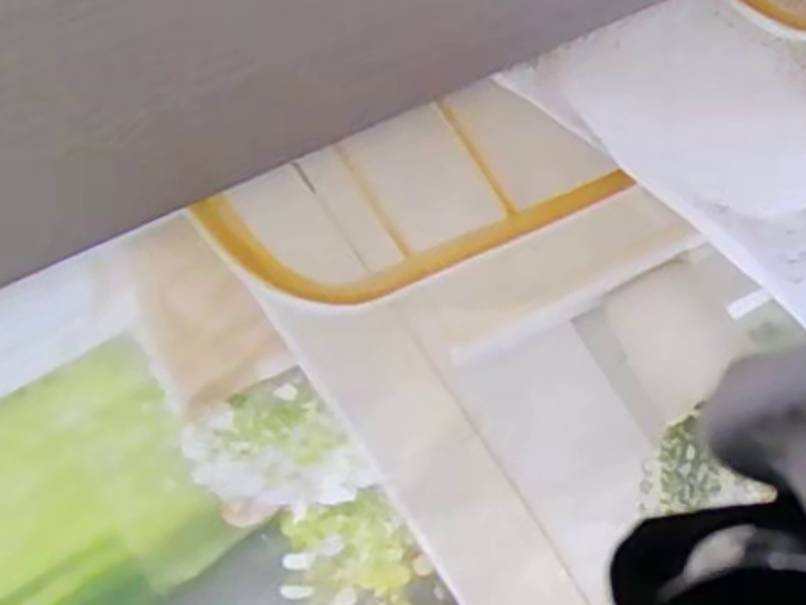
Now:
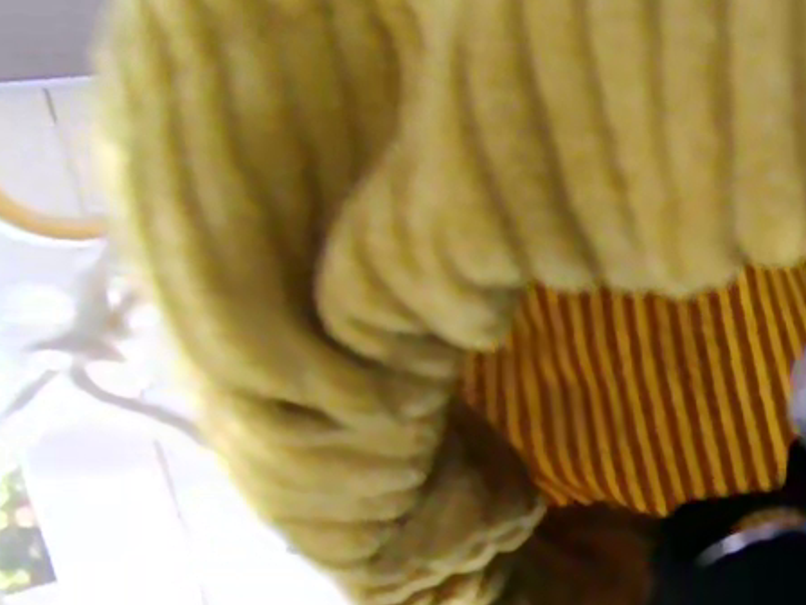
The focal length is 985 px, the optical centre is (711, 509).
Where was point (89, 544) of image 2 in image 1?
[477, 574]
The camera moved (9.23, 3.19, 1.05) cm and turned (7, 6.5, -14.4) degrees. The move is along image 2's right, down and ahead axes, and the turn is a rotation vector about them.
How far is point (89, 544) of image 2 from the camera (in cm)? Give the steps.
Same point in image 1: (477, 574)
Lens distortion: small
Without the rotation = (477, 574) rotated by (-7, -6.5, 14.4) degrees = (328, 622)
Disparity in x = 328 - 89 = 239 px
Pixels from centre = 328 - 711 = -383 px
Depth = (focal length · move right - pixels from centre · move ahead) / disparity = (985 · 9.23 - (-383) · 1.05) / 239 = (9091.55 - (-402.15)) / 239 = 9493.7 / 239 = 39.7 cm
